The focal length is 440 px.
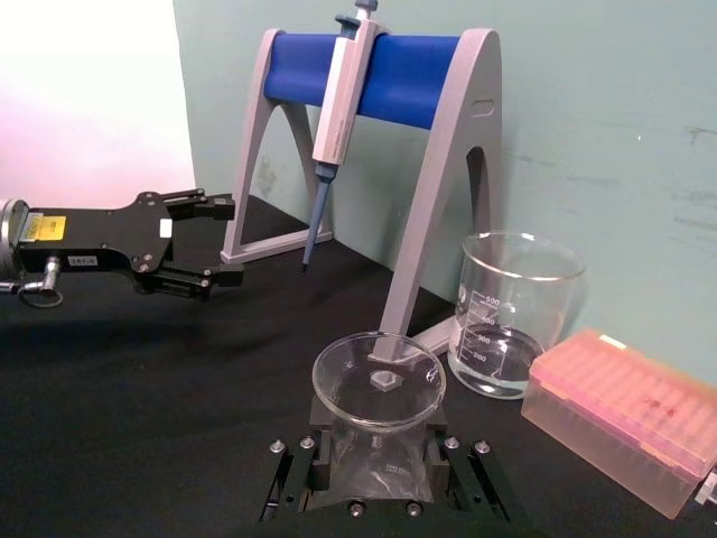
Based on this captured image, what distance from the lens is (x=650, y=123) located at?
0.315 m

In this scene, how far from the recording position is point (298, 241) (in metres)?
0.617

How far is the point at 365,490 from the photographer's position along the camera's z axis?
14.3 cm

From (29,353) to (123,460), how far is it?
0.170m

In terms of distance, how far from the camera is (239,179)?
0.534m

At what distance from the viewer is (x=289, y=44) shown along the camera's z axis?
463 mm

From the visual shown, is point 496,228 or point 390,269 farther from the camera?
point 390,269

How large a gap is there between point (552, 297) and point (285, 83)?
13.58 inches

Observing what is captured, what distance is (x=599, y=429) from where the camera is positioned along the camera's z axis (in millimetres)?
299

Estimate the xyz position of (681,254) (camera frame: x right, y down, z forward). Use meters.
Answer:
(0.239, -0.010, 0.320)

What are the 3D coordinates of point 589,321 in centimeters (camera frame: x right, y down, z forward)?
(20.6, 4.6, 38.7)

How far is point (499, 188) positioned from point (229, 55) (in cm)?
59.8

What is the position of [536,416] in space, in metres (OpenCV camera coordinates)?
(0.140, 0.114, 0.340)

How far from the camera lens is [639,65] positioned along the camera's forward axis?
1.018ft

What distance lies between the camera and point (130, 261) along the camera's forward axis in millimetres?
306

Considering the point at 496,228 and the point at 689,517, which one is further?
the point at 496,228

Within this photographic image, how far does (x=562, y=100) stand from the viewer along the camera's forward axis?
35.7cm

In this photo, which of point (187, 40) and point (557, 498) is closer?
point (557, 498)

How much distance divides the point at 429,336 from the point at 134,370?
0.263 meters

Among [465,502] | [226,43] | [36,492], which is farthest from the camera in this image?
[226,43]

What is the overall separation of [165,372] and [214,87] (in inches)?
25.57

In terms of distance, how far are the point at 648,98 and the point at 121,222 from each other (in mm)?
393

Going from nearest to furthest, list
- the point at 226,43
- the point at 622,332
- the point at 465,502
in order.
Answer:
1. the point at 465,502
2. the point at 622,332
3. the point at 226,43
